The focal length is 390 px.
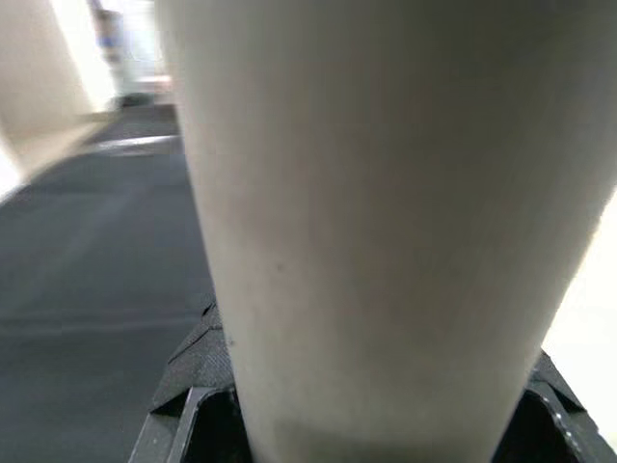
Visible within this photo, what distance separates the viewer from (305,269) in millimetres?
46

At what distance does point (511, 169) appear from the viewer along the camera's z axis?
3.8 centimetres

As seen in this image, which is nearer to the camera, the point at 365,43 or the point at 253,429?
the point at 365,43

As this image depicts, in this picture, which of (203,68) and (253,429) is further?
(253,429)

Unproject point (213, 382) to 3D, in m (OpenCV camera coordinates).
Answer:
(-0.015, 0.025, 0.062)

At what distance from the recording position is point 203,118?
0.043 meters

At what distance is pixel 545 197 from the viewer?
0.132 feet

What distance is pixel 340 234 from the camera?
0.139 ft

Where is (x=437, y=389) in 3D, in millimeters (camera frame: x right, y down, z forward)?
(18, 22, 53)

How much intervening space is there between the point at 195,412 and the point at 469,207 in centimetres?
4.9

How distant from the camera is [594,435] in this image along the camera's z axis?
60 millimetres

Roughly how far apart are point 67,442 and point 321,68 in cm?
28.3

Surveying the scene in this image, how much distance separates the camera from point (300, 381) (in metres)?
0.056

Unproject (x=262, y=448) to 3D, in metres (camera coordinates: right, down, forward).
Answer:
(-0.007, 0.035, 0.062)

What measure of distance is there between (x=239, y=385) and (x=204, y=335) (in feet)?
0.049

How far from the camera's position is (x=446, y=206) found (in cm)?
3.9

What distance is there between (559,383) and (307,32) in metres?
0.068

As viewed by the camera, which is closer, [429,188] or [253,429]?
[429,188]

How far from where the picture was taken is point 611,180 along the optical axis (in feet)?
0.141
